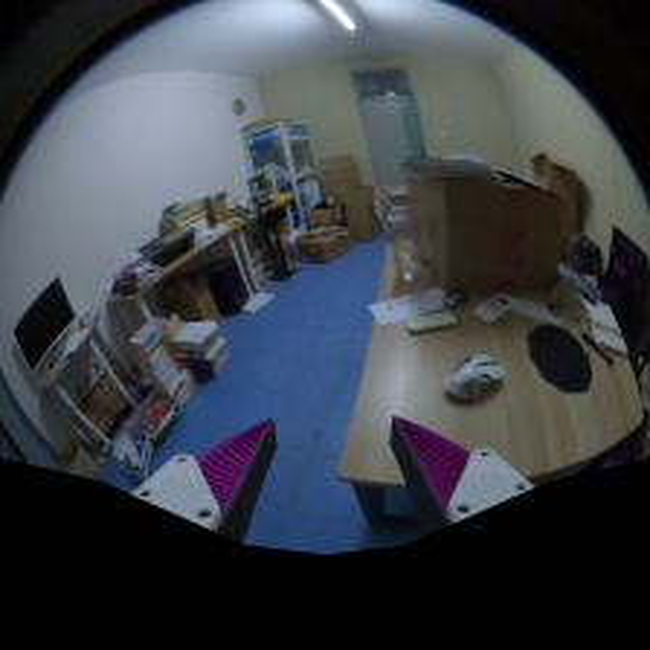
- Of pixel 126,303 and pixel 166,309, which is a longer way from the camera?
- Pixel 166,309.
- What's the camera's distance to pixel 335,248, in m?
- 2.80 meters.
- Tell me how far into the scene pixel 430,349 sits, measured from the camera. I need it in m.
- 0.49 meters.
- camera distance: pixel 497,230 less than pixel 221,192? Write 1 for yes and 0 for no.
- 1
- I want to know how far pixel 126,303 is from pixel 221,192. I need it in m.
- 1.44 meters.
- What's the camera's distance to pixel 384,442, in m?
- 0.35 meters.
